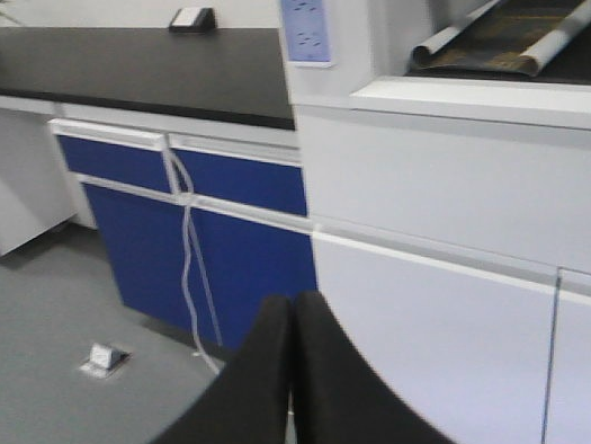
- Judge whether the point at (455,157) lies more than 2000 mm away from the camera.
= nope
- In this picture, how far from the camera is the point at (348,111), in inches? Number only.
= 29.3
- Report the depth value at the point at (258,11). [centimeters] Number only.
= 166.4
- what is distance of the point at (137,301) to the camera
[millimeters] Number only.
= 1626
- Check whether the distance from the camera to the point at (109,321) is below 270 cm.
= yep
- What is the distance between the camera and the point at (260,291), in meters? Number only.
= 1.273
